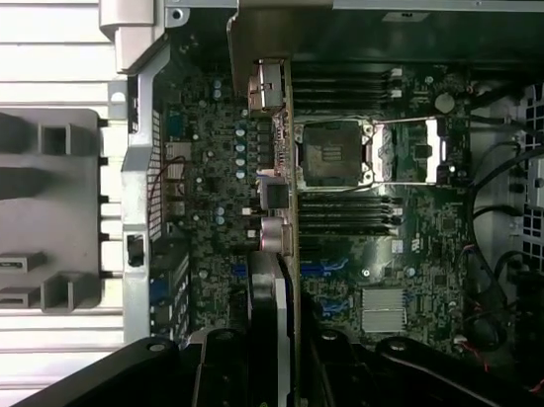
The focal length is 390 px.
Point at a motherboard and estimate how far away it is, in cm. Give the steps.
Location: (376, 140)
Edges: (317, 69), (317, 302)
Span in pixels = 302 - 69 = 233 px
Actual span ≈ 23.4 cm
Distance = focal length × actual span / span in pixels = 390 × 23.4 / 233 = 39.2 cm
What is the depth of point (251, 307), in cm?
12.1
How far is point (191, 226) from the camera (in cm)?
39.0
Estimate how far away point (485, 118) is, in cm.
40.3
